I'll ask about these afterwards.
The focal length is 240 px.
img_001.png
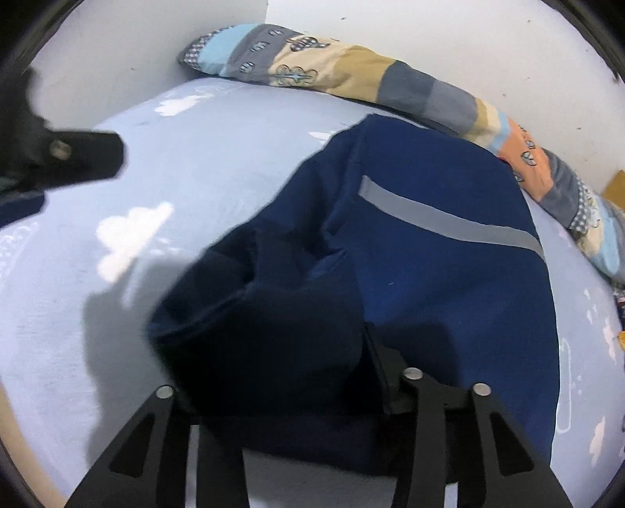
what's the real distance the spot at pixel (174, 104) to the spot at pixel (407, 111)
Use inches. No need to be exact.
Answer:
20 in
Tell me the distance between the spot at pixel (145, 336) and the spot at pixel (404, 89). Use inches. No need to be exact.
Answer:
22 in
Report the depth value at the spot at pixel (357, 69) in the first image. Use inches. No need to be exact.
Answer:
15 in
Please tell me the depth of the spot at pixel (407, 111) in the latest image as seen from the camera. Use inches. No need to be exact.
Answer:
16 in
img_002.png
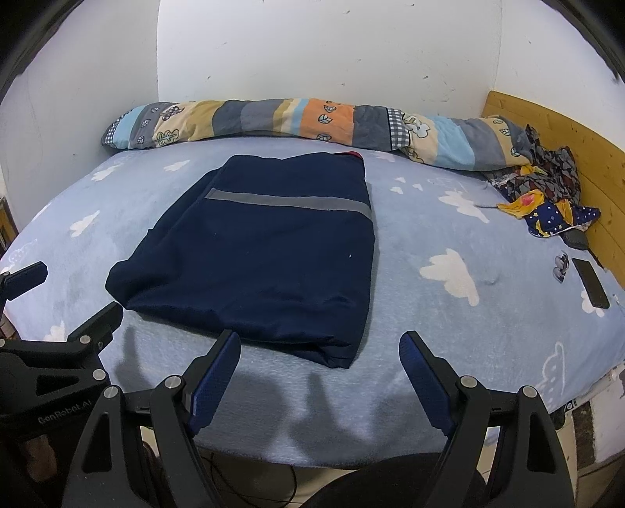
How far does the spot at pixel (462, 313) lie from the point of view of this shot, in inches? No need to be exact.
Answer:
9 in
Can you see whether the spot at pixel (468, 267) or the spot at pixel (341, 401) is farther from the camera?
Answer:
The spot at pixel (468, 267)
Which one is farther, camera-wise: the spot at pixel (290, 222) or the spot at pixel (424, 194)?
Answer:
The spot at pixel (424, 194)
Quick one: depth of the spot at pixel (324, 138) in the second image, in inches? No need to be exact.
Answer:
27 in
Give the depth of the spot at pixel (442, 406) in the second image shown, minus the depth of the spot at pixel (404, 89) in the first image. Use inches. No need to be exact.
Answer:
-12 in
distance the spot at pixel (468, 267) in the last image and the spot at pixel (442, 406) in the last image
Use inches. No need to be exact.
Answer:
11 in
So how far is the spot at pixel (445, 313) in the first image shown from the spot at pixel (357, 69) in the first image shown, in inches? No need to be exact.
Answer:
21 in
